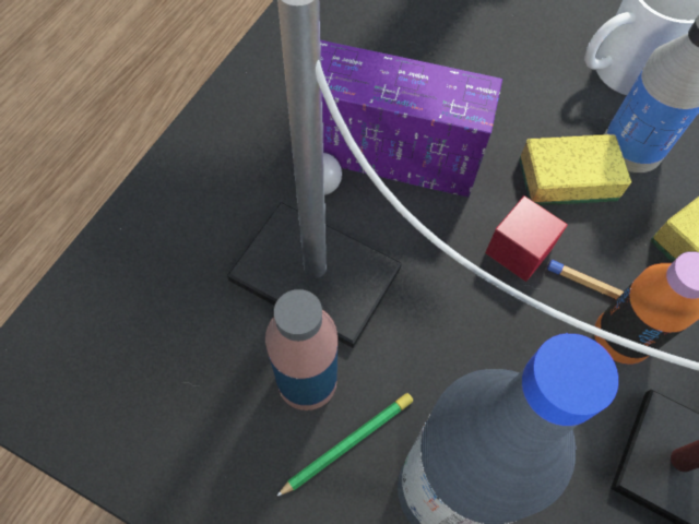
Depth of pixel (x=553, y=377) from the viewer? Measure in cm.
Looking through the camera, pixel (x=553, y=377) is about 23.1 cm away.
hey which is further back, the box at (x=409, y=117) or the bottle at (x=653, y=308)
Checking the box at (x=409, y=117) against the bottle at (x=653, y=308), the farther from the camera turns out to be the box.
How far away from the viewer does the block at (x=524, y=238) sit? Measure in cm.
Along the camera's viewing axis, the block at (x=524, y=238) is 55.0 cm out.
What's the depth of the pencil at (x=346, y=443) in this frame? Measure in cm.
Seen from the camera, the pencil at (x=346, y=443) lies at a depth of 50.6 cm.
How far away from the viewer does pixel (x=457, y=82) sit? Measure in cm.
Seen from the camera, pixel (x=457, y=82) lies at a depth of 55.7 cm.
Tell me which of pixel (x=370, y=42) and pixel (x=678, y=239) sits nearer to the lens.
Comparing how far pixel (x=370, y=42) and pixel (x=678, y=239) are from the camera, the nearer is pixel (x=678, y=239).
